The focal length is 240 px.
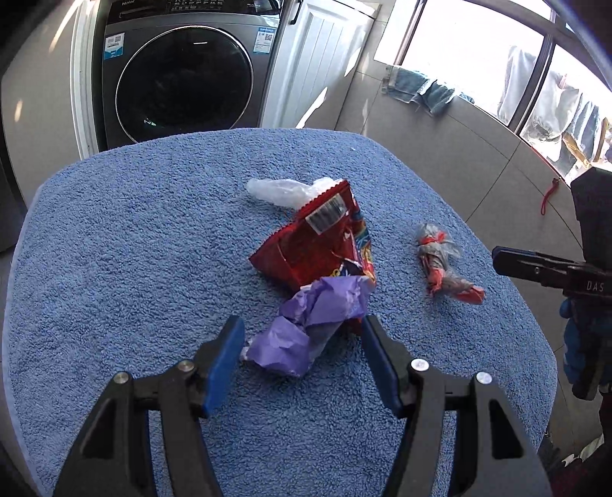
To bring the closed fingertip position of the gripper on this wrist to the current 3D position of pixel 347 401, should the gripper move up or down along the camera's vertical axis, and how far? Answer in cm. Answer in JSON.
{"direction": "down", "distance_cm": 5.2}

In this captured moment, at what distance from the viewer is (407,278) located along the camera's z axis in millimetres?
200

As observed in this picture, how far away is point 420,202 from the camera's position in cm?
30.8

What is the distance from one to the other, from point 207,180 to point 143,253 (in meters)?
0.103

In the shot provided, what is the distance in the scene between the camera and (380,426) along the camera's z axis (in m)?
0.113

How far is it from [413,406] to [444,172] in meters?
0.844

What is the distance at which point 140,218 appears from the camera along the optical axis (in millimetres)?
165

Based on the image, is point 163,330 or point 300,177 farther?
point 300,177

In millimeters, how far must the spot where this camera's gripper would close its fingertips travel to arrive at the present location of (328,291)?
26

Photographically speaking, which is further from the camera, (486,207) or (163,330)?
(486,207)

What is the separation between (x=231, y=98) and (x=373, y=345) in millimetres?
863

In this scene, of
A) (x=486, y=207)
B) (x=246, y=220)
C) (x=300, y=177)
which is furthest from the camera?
(x=486, y=207)

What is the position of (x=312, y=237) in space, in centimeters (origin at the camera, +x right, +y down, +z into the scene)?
(0.6, -1.2, 13.6)

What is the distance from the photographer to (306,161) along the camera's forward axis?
28.0 centimetres

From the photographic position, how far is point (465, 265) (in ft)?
0.795

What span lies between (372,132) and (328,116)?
24.4 cm

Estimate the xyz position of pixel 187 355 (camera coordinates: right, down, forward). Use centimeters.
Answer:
(-6.7, 5.7, 11.6)

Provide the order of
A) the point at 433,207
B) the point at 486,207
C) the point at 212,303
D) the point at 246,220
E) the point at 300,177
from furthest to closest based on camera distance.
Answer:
the point at 486,207
the point at 433,207
the point at 300,177
the point at 246,220
the point at 212,303

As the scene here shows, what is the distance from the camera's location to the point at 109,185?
6.98 inches

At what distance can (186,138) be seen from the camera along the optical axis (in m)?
0.261

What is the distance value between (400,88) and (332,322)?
37.59 inches

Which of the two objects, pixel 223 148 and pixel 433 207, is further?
pixel 433 207

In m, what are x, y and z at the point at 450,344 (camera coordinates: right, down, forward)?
(0.128, 0.075, 0.165)

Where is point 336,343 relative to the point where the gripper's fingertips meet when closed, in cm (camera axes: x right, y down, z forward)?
(2.2, 2.0, 1.3)

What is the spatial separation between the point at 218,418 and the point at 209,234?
13.2 cm

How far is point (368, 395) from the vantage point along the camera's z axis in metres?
0.127

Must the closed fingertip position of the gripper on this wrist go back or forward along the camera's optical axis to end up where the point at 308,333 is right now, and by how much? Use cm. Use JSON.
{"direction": "back", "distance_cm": 1.8}
